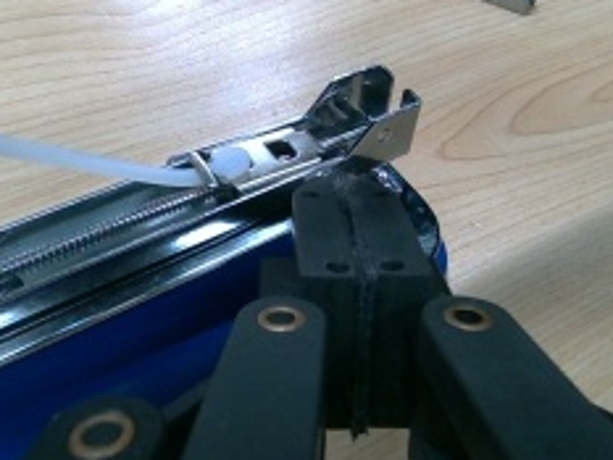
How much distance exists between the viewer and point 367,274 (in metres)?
0.08

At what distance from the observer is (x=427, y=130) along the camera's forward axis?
0.572ft

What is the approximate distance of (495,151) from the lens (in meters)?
0.17

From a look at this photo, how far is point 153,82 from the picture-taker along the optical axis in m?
0.18

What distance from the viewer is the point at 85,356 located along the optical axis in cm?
8.5

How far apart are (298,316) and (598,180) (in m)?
0.13

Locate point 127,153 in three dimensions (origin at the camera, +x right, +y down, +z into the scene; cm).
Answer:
(-5.0, -2.1, 15.6)

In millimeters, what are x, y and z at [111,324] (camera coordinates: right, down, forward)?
(-29, 14, 85)

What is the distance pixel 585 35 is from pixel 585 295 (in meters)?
0.13

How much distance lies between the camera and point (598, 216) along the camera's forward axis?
155mm

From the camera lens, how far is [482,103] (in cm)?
18.6

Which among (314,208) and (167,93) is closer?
(314,208)

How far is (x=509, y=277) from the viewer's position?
0.456ft

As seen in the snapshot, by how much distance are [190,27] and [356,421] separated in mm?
167

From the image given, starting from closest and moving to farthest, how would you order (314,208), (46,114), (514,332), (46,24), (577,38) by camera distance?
1. (514,332)
2. (314,208)
3. (46,114)
4. (46,24)
5. (577,38)

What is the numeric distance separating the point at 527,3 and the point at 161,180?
0.20 m

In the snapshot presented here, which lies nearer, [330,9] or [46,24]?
[46,24]
